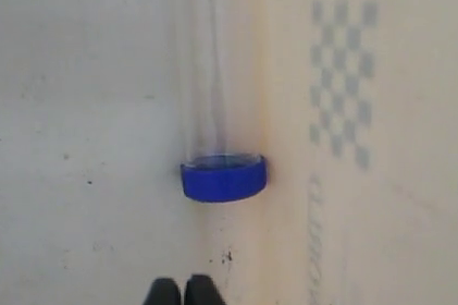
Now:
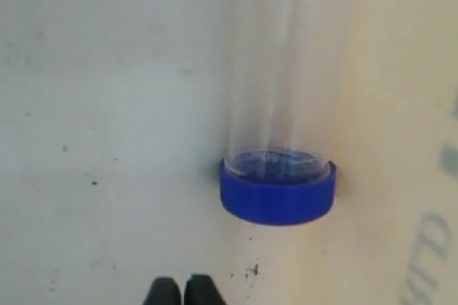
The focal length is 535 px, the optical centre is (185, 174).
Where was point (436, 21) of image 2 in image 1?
[295, 42]
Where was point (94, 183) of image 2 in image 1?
[89, 182]
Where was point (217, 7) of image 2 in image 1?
[165, 50]
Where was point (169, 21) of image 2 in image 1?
[131, 63]
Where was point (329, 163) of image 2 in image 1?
[259, 155]
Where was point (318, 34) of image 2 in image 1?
[238, 63]
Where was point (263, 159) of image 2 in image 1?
[210, 155]
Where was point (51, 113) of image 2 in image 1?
[55, 132]
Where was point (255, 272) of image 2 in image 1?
[229, 258]
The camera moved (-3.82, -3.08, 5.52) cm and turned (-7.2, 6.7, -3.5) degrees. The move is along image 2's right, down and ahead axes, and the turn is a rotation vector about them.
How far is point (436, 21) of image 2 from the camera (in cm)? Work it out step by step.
Match in image 1: (295, 42)
Lens distortion: small
Corrected for the turn = (295, 42) rotated by (7.2, -6.7, 3.5) degrees = (244, -24)
Parallax in x = 244 - 436 = -192 px
Pixels from centre = 244 - 185 = 59 px
Depth = (focal length * move right - pixels from centre * move ahead) / parallax = (535 * (-3.82) - 59 * 5.52) / (-192) = (-2043.7 - 325.68) / (-192) = -2369.38 / (-192) = 12.3 cm
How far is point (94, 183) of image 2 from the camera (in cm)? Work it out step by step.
Match in image 1: (89, 182)
Lens distortion: small
Corrected for the turn = (89, 182) rotated by (7.2, -6.7, 3.5) degrees = (24, 106)
Parallax in y = 106 - 183 = -77 px
Pixels from centre = 106 - 174 = -68 px
Depth = (focal length * move down - pixels from centre * move ahead) / parallax = (535 * (-3.08) - (-68) * 5.52) / (-77) = (-1647.8 - (-375.36)) / (-77) = -1272.44 / (-77) = 16.5 cm
